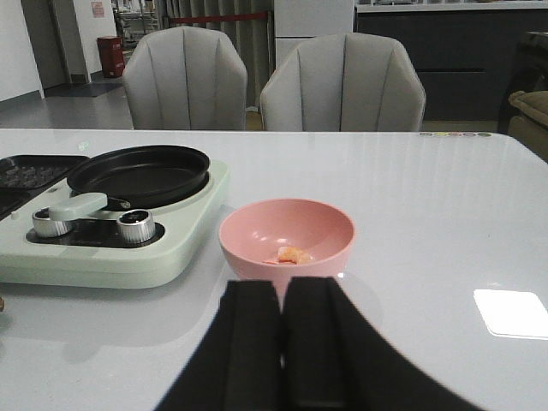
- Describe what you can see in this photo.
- A pink bowl with a small orange-tan item in it sits on a white table, near a pale green cooker with a round black pan on top. Two light grey chairs stand behind the table, with cabinets and a doorway further back. Dark gripper fingers reach in from the bottom edge.
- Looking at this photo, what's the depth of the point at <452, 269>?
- 439 millimeters
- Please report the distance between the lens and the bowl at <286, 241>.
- 455 millimeters
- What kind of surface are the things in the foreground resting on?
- They are resting on a white tabletop.
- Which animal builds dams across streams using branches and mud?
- The beaver
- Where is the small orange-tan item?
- In the pink bowl
